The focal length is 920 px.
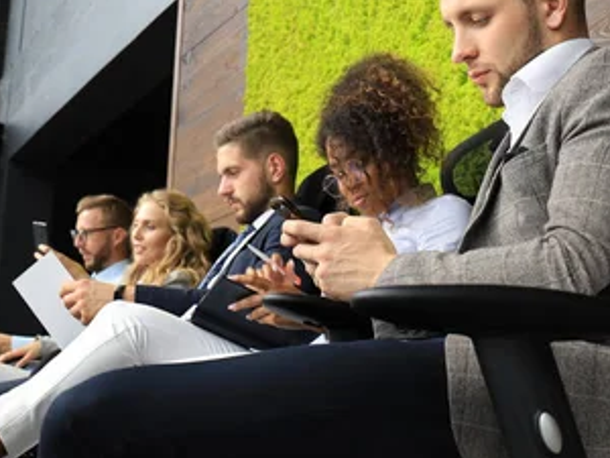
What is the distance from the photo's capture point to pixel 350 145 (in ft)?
5.41

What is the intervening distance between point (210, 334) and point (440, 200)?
1.48ft

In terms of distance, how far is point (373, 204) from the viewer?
167 centimetres

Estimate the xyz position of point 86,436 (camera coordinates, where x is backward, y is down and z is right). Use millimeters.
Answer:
(-786, 179, -188)

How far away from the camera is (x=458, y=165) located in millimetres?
1471

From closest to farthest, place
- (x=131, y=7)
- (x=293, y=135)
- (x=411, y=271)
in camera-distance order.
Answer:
1. (x=411, y=271)
2. (x=293, y=135)
3. (x=131, y=7)

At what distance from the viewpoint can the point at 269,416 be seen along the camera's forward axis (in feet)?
2.54

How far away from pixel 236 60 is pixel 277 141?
0.81 meters

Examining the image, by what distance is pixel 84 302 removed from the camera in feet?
5.73

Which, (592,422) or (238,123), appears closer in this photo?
(592,422)

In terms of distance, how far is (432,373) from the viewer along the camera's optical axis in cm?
79

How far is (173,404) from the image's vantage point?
0.78 metres

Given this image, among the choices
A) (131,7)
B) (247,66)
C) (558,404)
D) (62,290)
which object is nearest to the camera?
(558,404)

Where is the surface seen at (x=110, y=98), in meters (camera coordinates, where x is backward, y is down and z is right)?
(-6.15, -0.85, -1.27)

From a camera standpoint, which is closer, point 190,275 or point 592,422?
point 592,422

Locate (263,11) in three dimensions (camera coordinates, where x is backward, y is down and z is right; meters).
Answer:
(-2.71, -0.63, -0.12)

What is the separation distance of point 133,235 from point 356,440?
1792 mm

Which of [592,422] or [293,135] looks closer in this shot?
[592,422]

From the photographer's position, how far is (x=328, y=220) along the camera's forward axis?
1.01 metres

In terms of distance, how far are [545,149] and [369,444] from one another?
0.36 metres

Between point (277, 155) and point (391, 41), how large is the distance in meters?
0.37

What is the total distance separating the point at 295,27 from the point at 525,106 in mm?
1571

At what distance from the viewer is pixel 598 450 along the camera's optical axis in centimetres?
75
